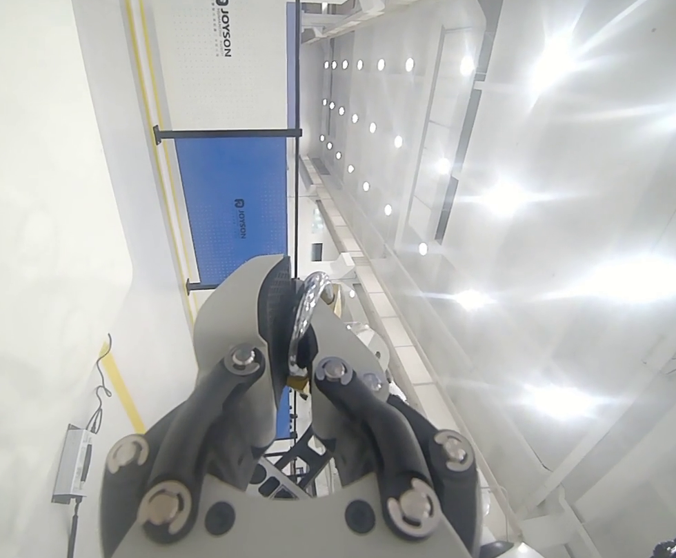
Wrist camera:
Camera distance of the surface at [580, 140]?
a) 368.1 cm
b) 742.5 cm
a
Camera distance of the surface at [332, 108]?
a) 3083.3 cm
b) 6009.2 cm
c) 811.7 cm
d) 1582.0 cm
c
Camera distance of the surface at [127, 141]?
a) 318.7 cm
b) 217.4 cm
b
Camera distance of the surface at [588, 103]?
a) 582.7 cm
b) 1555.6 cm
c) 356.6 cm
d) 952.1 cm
c
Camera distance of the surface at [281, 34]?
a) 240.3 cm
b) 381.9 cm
a
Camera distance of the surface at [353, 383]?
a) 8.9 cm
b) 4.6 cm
a
